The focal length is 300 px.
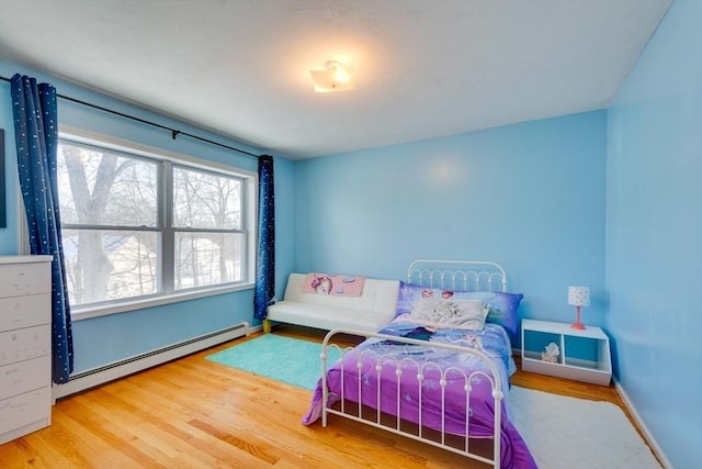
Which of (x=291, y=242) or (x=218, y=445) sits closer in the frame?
(x=218, y=445)

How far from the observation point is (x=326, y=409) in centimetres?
204

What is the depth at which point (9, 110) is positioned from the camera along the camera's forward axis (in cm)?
213

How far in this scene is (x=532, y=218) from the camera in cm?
317

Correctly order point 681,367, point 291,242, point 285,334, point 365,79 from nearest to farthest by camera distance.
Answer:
point 681,367
point 365,79
point 285,334
point 291,242

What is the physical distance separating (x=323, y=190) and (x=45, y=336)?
10.8 feet

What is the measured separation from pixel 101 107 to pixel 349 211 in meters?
2.84

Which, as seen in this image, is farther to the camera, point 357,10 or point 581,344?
point 581,344

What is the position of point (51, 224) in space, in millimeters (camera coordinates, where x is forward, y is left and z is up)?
(2188, 2177, 72)

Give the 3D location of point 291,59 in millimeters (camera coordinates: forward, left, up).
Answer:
(2084, 413, 1206)

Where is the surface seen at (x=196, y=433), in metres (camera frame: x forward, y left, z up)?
(1.97, 1.01, -1.30)

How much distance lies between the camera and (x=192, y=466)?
66.3 inches

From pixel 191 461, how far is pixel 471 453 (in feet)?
5.26

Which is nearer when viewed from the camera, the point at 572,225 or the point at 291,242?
the point at 572,225

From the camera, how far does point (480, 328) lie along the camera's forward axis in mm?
2652

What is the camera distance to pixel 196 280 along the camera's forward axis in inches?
140

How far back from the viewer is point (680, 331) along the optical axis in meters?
1.52

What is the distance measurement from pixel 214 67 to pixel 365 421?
8.65 ft

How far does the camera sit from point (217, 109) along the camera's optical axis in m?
2.90

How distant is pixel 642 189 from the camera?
2.05 m

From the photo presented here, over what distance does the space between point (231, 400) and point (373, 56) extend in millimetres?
2758

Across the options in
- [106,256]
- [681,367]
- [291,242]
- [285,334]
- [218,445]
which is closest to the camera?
[681,367]

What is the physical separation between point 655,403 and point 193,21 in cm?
350
